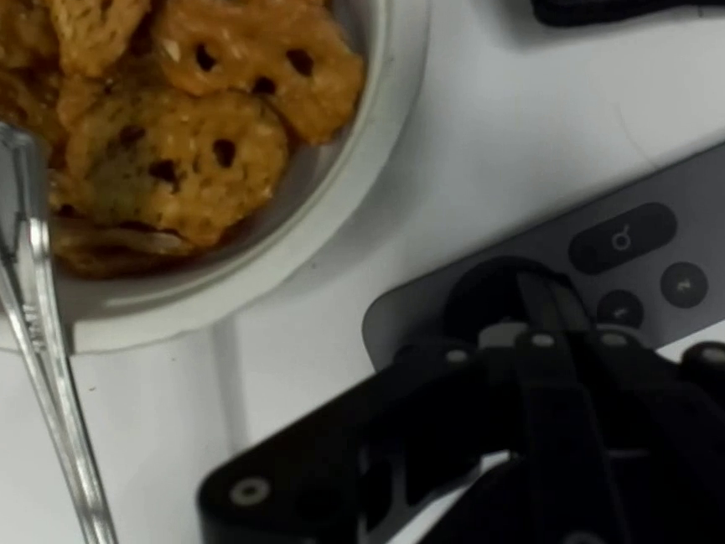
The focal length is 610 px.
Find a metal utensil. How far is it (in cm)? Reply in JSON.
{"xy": [3, 172], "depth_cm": 12.7}
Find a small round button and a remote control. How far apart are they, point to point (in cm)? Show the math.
Small round button: at (685, 285), depth ~ 17.7 cm
Remote control: at (692, 245), depth ~ 17.8 cm
Offset in the image plane ~ 1.2 cm
Depth offset = 17.8 - 17.7 = 0.1 cm
Distance = sqrt(offset in the image plane**2 + depth offset**2) = sqrt(1.2**2 + 0.1**2) = 1.2 cm
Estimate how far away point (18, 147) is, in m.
0.127
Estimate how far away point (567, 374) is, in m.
0.113
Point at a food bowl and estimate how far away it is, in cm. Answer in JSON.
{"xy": [130, 312], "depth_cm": 13.3}
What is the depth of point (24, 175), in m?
0.127
